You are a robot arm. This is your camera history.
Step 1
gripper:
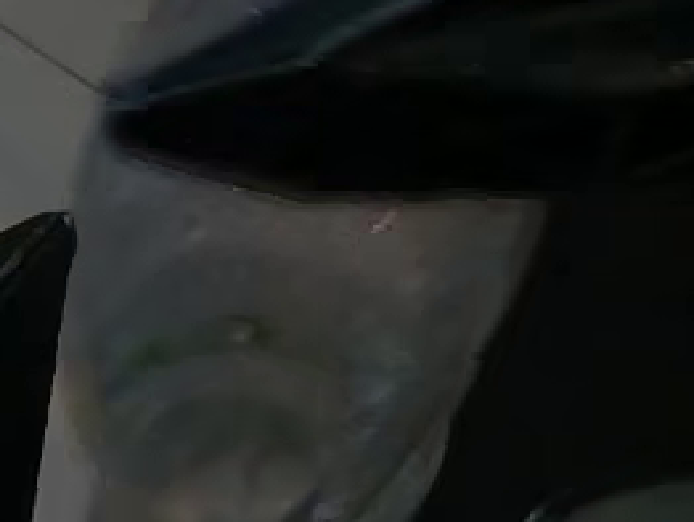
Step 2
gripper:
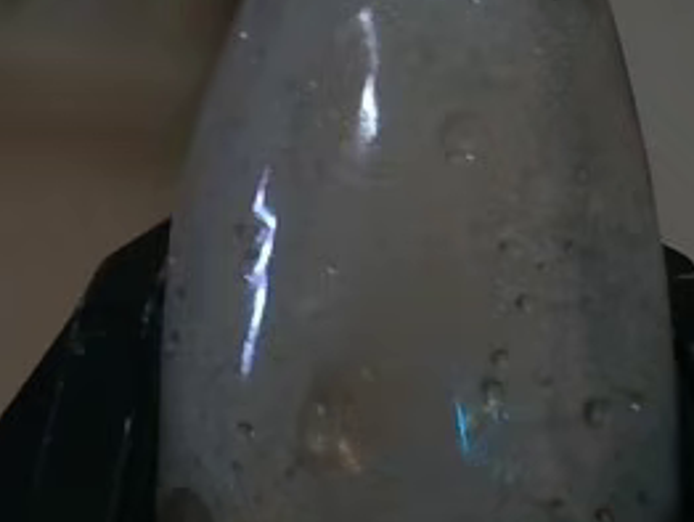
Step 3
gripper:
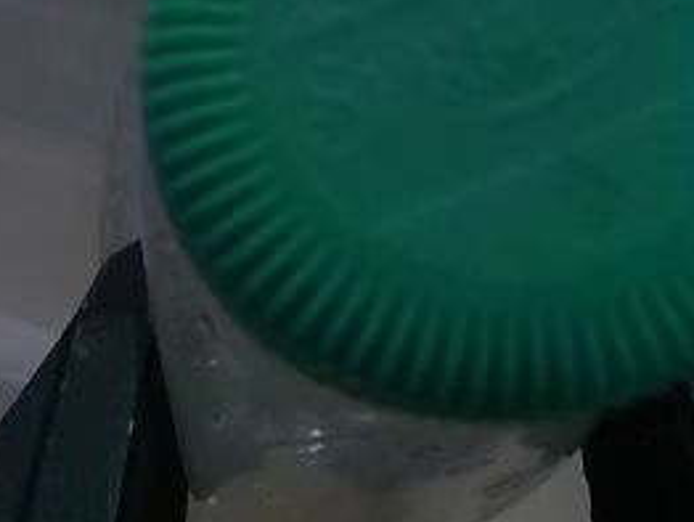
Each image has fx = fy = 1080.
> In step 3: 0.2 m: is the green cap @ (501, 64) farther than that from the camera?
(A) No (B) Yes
A
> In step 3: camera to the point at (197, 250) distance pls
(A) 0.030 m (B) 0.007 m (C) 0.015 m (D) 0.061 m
D
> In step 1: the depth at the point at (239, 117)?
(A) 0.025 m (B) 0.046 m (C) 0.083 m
C
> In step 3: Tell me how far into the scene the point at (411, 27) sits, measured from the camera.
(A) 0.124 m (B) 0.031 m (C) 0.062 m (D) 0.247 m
C
